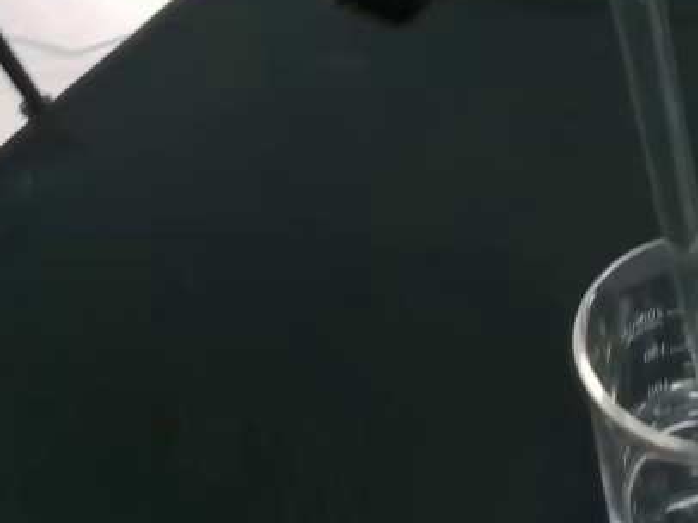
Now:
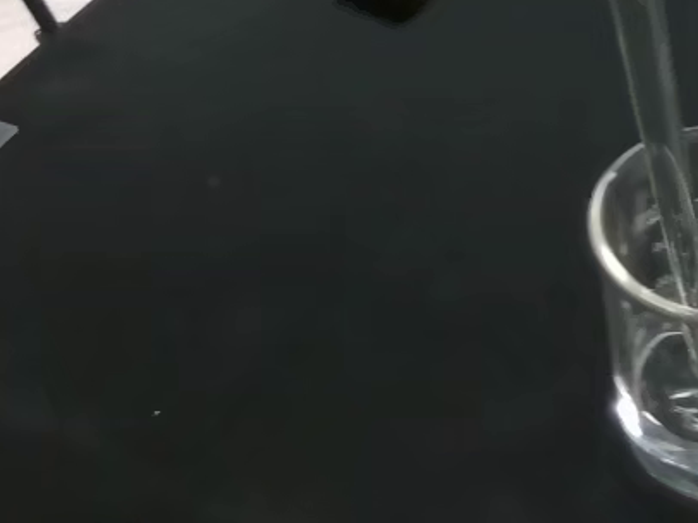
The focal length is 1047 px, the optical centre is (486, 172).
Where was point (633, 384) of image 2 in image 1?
[624, 504]
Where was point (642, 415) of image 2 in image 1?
out of view
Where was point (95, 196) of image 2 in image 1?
[66, 296]
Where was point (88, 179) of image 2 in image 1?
[59, 277]
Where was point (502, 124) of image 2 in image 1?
[486, 212]
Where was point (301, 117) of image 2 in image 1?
[280, 207]
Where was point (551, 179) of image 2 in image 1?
[536, 270]
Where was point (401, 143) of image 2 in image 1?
[382, 233]
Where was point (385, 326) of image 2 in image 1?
[366, 433]
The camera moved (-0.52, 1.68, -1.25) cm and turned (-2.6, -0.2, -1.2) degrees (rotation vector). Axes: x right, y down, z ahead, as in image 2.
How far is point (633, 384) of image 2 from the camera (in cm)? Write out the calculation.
Same point in image 1: (624, 504)
Lens distortion: small
Corrected for the turn = (624, 504) rotated by (2.6, 0.2, 1.2) degrees = (619, 455)
Disparity in y = 455 - 384 = 71 px
Pixels from centre = 455 - 172 = 283 px
Depth = (focal length × move down - pixels from centre × move ahead) / disparity = (1047 × 1.68 - 283 × (-1.25)) / 71 = (1758.96 - (-353.75)) / 71 = 2112.71 / 71 = 29.8 cm
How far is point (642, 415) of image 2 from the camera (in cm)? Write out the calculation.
Same point in image 1: out of view, so can't triangulate
Estimated depth ≈ 29.6 cm
